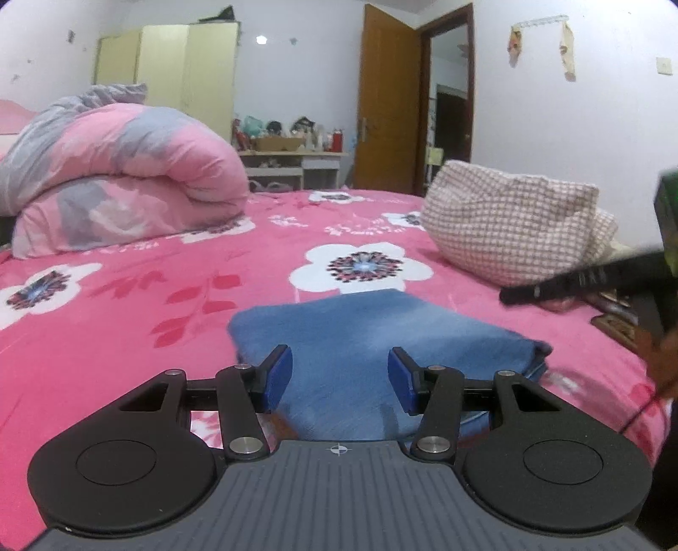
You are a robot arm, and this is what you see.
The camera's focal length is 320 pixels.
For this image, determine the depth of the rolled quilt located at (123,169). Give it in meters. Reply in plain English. The camera is separated from the rolled quilt located at (123,169) by 0.569 m.
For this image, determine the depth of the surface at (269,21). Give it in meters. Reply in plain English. The camera is separated from the surface at (269,21) by 1.946 m.
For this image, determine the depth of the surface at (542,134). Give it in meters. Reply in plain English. The camera is separated from the surface at (542,134) by 1.405 m.
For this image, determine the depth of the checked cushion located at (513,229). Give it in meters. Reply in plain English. The camera is separated from the checked cushion located at (513,229) by 0.443 m.
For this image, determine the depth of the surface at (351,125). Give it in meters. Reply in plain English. The camera is separated from the surface at (351,125) by 2.431 m.
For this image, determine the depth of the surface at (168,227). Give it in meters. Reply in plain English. The camera is separated from the surface at (168,227) by 0.660 m.
